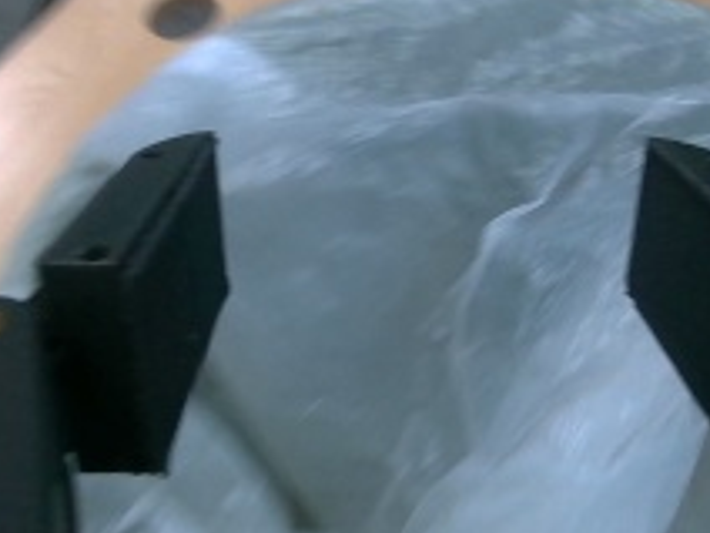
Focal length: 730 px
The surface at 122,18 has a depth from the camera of 48.3 cm.
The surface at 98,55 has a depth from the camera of 46.8 cm.
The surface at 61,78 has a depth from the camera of 46.0 cm.
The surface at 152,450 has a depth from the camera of 8.7 cm.
